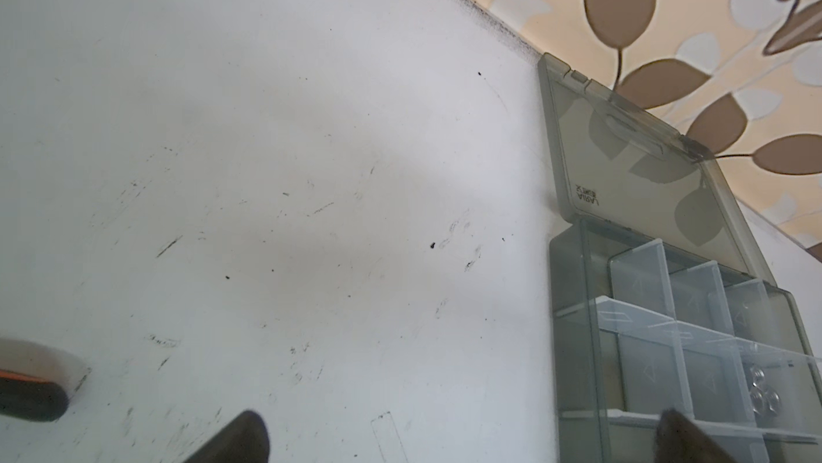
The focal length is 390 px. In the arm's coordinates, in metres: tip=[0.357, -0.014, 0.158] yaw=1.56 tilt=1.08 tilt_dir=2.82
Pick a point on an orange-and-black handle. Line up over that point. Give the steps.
Orange-and-black handle: pixel (20, 395)
Where the gripper would land: (323, 445)
Gap right in the picture: about -0.120 m
Gap up in the picture: about 0.014 m
Picture right, in the arm's axes = (cos(yaw), sin(yaw)) = (cos(1.56), sin(1.56)) = (0.011, 1.000)
Picture up, in the arm's axes = (-sin(yaw), cos(yaw)) = (-1.000, 0.011)
Move = gap right * picture right + gap up * picture up = -0.120 * (0.011, 1.000) + 0.014 * (-1.000, 0.011) = (-0.015, -0.120) m
Target = tip + move = (0.357, -0.014) + (-0.015, -0.120) = (0.342, -0.134) m
Distance to move = sqrt((-0.015)^2 + (-0.120)^2) = 0.121 m
Lined up to begin with (within 0.02 m)? 0.121 >= 0.02, so no
